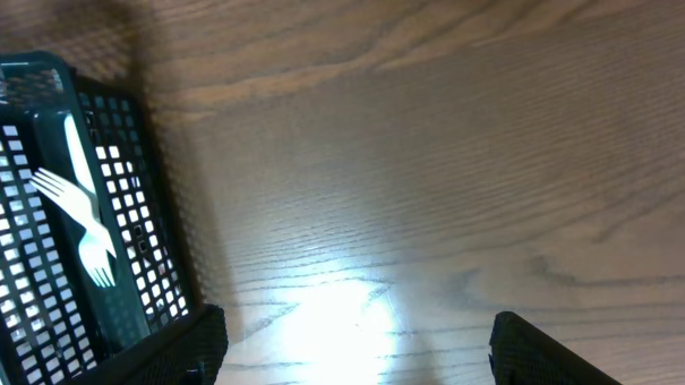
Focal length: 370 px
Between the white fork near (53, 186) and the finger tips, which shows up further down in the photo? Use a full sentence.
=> The finger tips are further down in the photo.
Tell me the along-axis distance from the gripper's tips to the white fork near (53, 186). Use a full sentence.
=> The along-axis distance from the fingertips to the white fork near (53, 186) works out to 21.7 cm.
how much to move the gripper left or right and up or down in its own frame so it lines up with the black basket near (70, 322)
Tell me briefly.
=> Shift 25.7 cm left and 16.2 cm down.
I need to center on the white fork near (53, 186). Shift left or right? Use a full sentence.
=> Horizontally, the white fork near (53, 186) is offset from the gripper to the left.
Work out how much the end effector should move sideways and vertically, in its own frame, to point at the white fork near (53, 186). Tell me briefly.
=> The gripper should go 26.2 cm left and 4.6 cm down.
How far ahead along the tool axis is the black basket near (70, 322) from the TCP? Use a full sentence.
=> Along the tool axis, the black basket near (70, 322) sits beyond the tool tip by 17.8 cm.
